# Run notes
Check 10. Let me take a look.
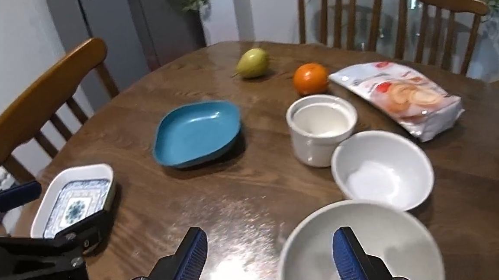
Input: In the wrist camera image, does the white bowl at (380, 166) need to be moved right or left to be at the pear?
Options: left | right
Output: left
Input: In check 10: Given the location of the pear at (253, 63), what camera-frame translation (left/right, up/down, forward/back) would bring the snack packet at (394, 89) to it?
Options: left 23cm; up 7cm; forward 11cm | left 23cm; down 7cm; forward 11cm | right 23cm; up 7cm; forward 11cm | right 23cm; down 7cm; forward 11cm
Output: left 23cm; up 7cm; forward 11cm
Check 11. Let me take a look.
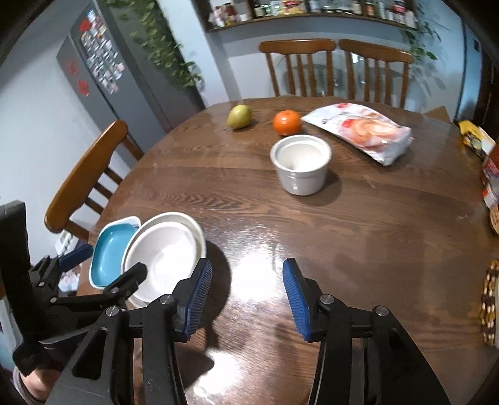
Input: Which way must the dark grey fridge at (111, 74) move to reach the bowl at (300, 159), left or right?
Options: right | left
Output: right
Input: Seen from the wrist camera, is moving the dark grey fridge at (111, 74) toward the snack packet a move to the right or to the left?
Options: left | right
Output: right
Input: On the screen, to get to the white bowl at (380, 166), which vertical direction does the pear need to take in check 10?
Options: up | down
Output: down
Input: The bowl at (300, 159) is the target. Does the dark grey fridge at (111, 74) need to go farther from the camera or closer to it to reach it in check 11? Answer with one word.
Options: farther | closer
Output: closer
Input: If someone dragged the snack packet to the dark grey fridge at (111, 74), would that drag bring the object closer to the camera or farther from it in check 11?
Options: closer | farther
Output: farther
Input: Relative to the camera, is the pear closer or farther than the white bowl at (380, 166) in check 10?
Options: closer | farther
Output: farther
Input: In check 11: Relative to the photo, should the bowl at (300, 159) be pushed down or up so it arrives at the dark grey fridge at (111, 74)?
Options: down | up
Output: up
